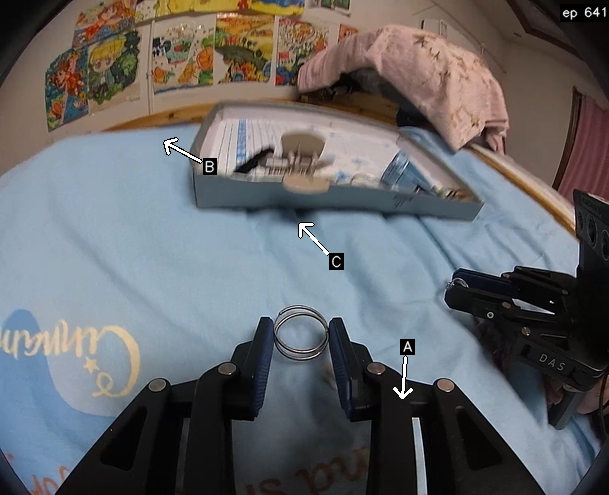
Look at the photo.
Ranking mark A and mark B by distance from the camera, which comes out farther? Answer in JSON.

{"value": "mark B"}

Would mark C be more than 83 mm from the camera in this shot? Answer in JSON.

{"value": true}

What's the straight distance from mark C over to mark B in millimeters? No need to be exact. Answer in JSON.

{"value_mm": 187}

